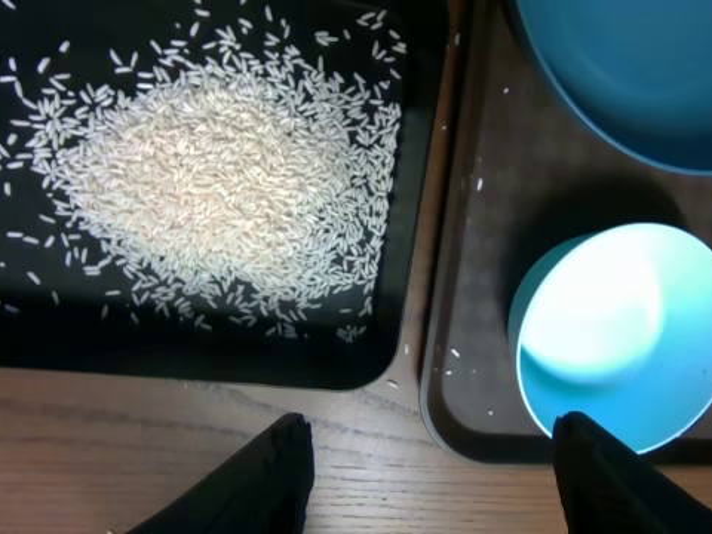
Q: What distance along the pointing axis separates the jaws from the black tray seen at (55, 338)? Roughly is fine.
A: 111 mm.
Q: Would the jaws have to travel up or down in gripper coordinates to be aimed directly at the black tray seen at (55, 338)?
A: Down.
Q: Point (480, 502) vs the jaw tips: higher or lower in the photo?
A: Lower.
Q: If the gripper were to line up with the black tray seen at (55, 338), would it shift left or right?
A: Left.
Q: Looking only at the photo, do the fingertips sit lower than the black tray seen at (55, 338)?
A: Yes.
